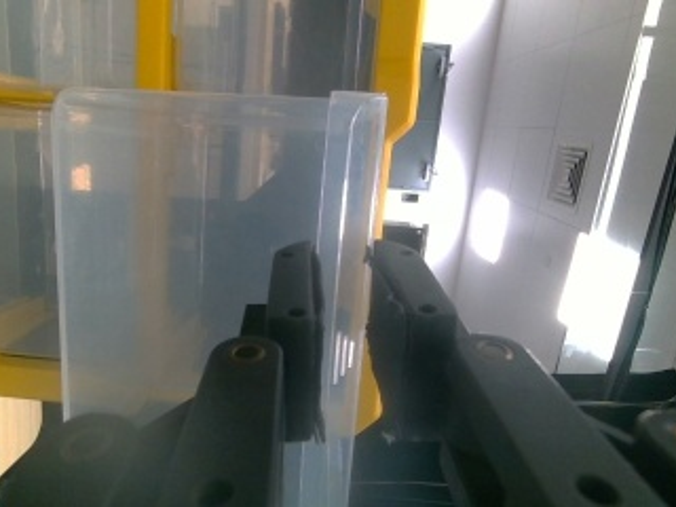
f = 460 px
Give the depth of the spot at pixel 527,254 relative to the camera.
Answer:
Approximately 3.54 meters
Compare the spot at pixel 546,127 with the spot at pixel 470,140: which one is closer to the camera?
Answer:
The spot at pixel 546,127
Of the two, the spot at pixel 527,34 and the spot at pixel 345,28, which one is farther back?
Answer:
The spot at pixel 527,34
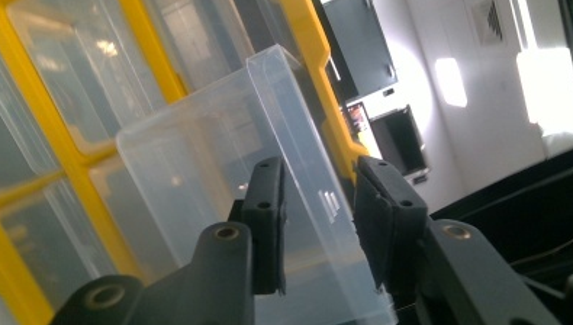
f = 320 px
Give the depth of the spot at pixel 5,150 relative to the camera.
Answer:
Approximately 0.24 meters
Compare the spot at pixel 485,5 with the spot at pixel 135,214: which one is closer to the camera?
Answer:
The spot at pixel 135,214
Of the two, the spot at pixel 531,18 and the spot at pixel 514,80, which one is farther back?
Answer:
The spot at pixel 514,80
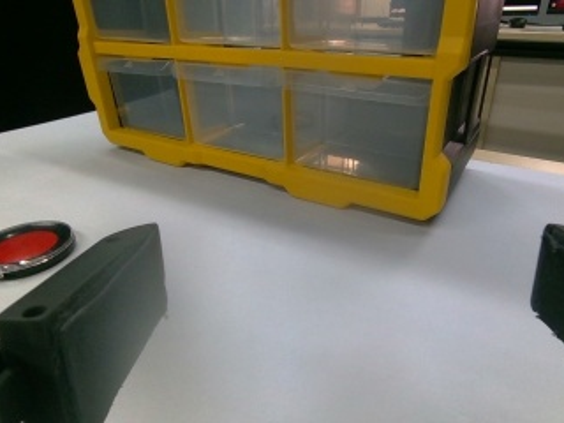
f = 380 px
Give the depth of the spot at pixel 492,337 relative to the camera.
Answer:
Approximately 0.19 meters
Compare the spot at pixel 127,316 with the spot at pixel 178,367: which one is closer to the camera?
Answer:
The spot at pixel 127,316
Of the two, the spot at pixel 302,238 and the spot at pixel 55,196, which one is farther back?
Answer:
The spot at pixel 55,196
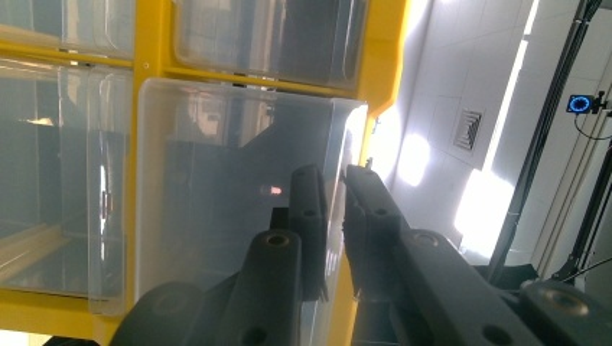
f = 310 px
Give the depth of the spot at pixel 544,167 relative to the camera.
Answer:
Approximately 2.05 meters
Compare the spot at pixel 543,68 with the spot at pixel 497,69: which one is closer to the camera?
Answer:
The spot at pixel 543,68
Of the two, the spot at pixel 560,61 and the spot at pixel 243,199, which one is farther back?
Answer:
The spot at pixel 560,61
